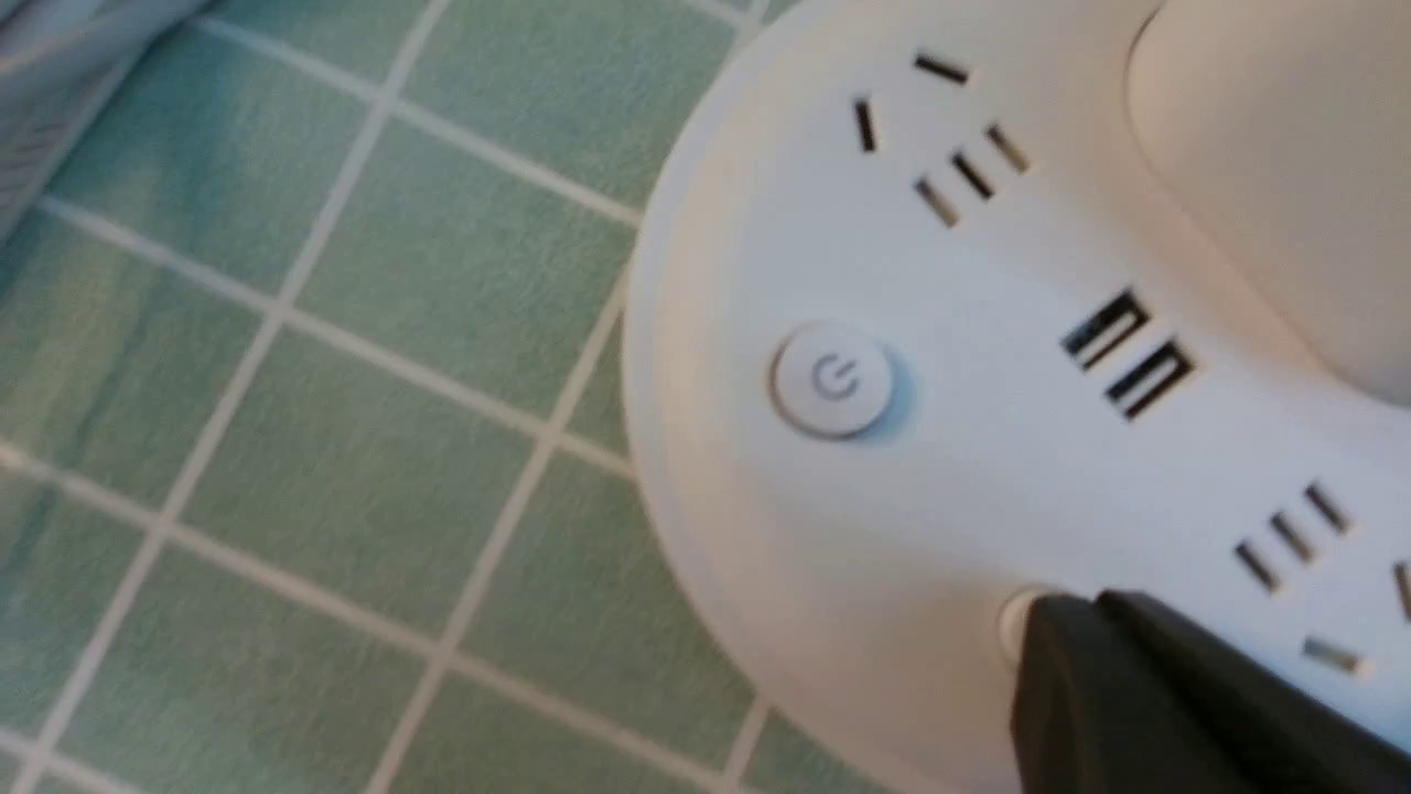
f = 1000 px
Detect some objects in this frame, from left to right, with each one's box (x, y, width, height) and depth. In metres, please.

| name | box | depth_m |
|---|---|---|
| white round plastic device | [624, 0, 787, 794] | 0.129 |
| white plastic object | [771, 321, 123, 118] | 0.126 |
| white plastic object | [1130, 0, 281, 405] | 0.110 |

